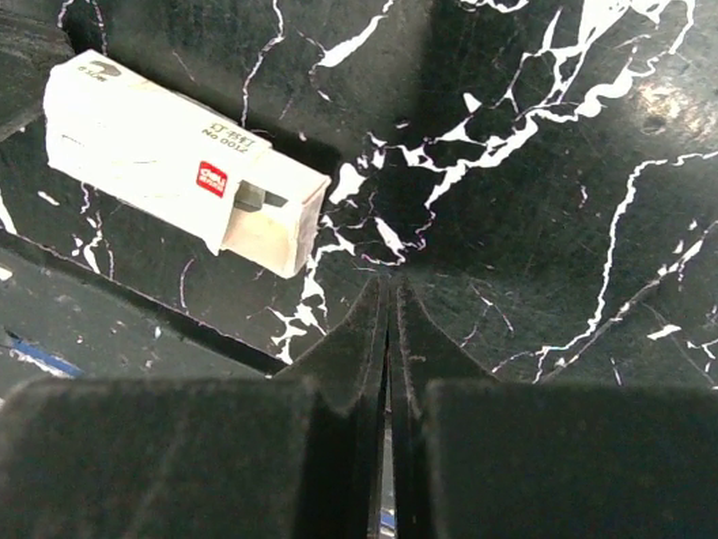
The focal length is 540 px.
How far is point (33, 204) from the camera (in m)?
0.18
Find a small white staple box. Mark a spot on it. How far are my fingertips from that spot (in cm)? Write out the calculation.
Where the fingertips would meet: at (389, 288), depth ~ 14.9 cm
Small white staple box: at (132, 138), depth ~ 13.1 cm
Ahead = object depth - fingertip depth = 13.1 - 14.9 = -1.8 cm
Right of the fingertips ~ -6.3 cm
Down from the fingertips ~ -3.9 cm
Total distance = sqrt(ahead**2 + right**2 + down**2) = sqrt((-1.8)**2 + (-6.3)**2 + (-3.9)**2) = 7.6 cm
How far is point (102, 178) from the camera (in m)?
0.14
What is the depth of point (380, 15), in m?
0.12
